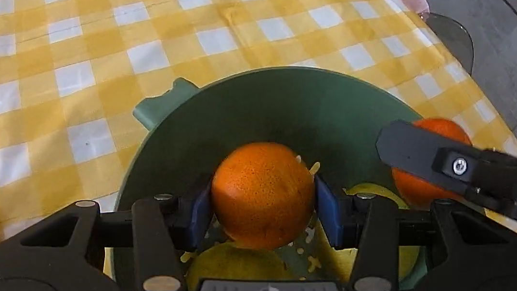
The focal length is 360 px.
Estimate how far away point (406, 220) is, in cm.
9.3
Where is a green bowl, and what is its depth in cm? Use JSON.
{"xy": [327, 116], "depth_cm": 22.5}
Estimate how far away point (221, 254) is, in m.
0.16
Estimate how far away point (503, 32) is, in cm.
141.7
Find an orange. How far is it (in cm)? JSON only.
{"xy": [263, 192], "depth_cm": 12.2}
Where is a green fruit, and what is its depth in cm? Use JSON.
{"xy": [228, 262], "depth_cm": 15.4}
